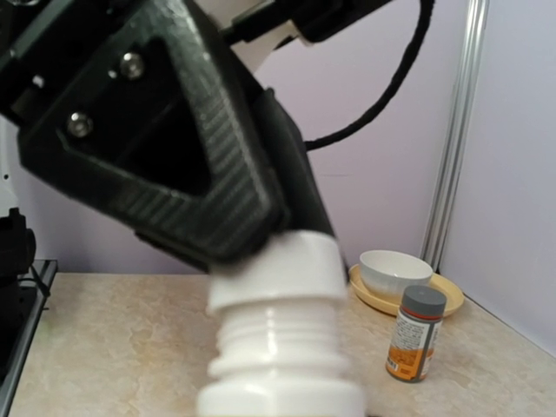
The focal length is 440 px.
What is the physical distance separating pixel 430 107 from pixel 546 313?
0.439 meters

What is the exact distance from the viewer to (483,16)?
0.783 metres

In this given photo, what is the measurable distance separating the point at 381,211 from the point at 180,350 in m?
0.513

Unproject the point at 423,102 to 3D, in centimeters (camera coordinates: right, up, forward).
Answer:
(29.3, 20.9, 82.9)

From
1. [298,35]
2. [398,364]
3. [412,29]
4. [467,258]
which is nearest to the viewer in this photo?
[298,35]

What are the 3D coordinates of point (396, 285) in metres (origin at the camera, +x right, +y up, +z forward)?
(0.185, -0.115, 0.649)

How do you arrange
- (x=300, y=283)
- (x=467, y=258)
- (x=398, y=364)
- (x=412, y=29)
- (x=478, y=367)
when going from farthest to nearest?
1. (x=467, y=258)
2. (x=412, y=29)
3. (x=478, y=367)
4. (x=398, y=364)
5. (x=300, y=283)

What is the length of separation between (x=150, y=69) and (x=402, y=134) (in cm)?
78.6

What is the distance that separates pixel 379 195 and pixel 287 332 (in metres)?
0.810

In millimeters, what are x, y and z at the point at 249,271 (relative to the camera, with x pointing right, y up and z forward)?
(-4, -11, 79)

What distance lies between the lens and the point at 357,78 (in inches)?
30.45

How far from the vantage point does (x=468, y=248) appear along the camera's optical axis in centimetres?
83.2

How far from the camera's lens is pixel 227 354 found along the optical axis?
0.078 meters

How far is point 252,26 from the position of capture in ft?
0.481

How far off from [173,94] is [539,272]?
730 mm

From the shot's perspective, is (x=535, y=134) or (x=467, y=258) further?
(x=467, y=258)

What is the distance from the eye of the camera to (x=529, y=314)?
0.674m

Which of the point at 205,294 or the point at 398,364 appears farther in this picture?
the point at 205,294

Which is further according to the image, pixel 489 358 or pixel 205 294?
pixel 205 294

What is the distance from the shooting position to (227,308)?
3.21 inches

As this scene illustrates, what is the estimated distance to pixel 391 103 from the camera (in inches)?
31.83

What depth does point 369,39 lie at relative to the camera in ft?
2.488

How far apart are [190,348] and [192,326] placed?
5.5 cm
